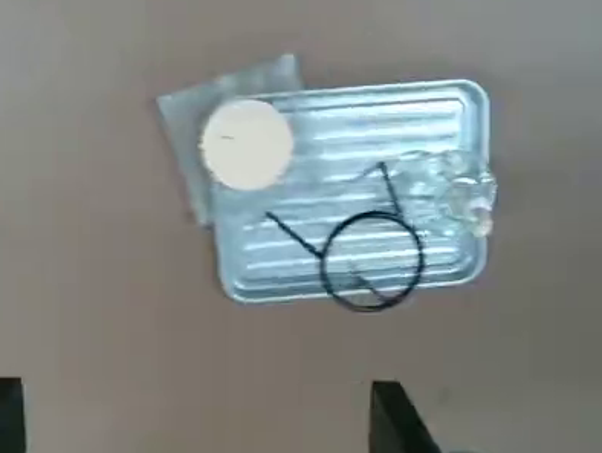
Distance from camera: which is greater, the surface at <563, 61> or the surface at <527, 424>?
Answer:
surface at <527, 424>
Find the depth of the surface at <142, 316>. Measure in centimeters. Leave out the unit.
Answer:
58.1
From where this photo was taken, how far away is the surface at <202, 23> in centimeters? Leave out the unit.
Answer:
51.4
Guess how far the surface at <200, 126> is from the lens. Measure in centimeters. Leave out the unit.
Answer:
53.8
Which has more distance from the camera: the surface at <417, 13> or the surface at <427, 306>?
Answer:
surface at <427, 306>
